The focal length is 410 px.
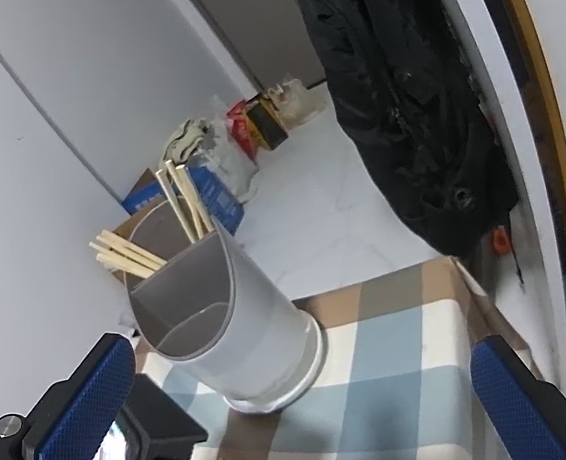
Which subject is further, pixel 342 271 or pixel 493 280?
pixel 342 271

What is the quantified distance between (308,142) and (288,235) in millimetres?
636

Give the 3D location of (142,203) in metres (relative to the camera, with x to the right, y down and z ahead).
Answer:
(-0.530, -0.098, 1.467)

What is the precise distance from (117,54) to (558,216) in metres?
1.933

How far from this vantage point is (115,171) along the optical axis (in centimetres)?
151.8

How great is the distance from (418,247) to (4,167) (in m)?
1.281

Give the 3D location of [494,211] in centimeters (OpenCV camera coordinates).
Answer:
(25.1, -2.1, 43.6)

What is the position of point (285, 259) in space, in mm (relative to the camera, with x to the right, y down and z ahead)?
(7, 94, 1272)

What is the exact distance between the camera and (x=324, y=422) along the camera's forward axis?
0.294 m

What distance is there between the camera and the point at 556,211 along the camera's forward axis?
0.259 m

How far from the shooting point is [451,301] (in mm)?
306

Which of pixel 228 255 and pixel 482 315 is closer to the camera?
pixel 228 255

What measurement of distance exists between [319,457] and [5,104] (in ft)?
4.786

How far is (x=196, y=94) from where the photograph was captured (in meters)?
2.142

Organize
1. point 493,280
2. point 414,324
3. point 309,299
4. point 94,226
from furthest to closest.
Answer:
point 94,226
point 493,280
point 309,299
point 414,324

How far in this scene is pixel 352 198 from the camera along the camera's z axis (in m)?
1.304

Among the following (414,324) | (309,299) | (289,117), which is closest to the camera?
(414,324)

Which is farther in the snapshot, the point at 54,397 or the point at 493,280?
the point at 493,280

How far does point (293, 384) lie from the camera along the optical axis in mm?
323

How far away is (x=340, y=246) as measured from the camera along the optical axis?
1160 millimetres

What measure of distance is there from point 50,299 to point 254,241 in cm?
74.3

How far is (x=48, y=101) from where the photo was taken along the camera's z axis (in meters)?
1.304

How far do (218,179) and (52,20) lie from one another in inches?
41.37
